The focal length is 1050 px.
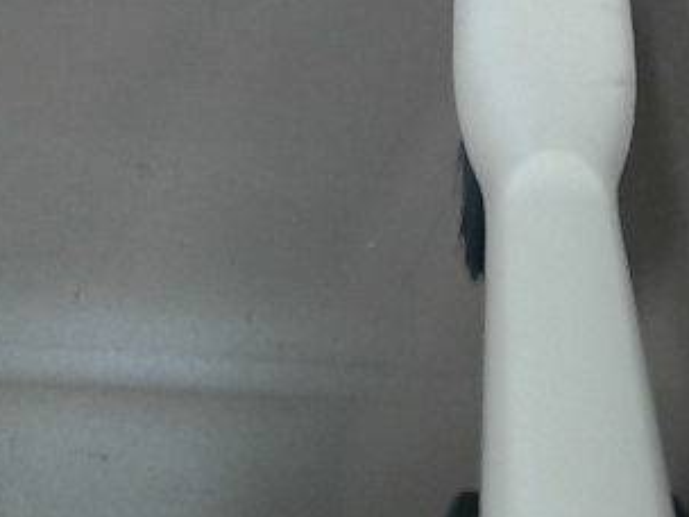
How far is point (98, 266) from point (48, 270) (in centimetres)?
1.4

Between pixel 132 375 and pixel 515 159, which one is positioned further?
pixel 132 375

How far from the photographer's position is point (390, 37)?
12.50 inches

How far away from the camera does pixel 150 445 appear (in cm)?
30.8

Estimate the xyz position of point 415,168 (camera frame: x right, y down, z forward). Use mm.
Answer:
(21, -26, 310)

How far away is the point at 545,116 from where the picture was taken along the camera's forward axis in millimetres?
208

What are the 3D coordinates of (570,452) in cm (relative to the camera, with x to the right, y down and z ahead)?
(3.0, 2.6, 14.1)

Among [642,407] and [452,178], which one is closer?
[642,407]

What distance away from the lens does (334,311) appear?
0.307 meters

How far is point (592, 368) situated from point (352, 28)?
192 mm

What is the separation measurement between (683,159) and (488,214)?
0.126 metres

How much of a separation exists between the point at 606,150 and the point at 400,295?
0.113 metres

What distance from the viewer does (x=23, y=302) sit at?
319 mm

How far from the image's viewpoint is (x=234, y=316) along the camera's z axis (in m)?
0.311

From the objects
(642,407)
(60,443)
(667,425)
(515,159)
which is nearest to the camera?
(642,407)

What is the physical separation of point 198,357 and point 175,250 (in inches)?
1.24

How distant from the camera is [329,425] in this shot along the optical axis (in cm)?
30.3

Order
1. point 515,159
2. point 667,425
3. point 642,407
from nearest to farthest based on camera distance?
point 642,407
point 515,159
point 667,425

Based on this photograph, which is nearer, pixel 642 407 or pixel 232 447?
pixel 642 407

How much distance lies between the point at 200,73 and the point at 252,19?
0.023 m

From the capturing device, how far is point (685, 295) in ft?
0.969

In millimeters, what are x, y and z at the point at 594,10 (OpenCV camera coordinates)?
(56, -55, 227)

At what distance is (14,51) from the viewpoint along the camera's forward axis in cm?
33.1
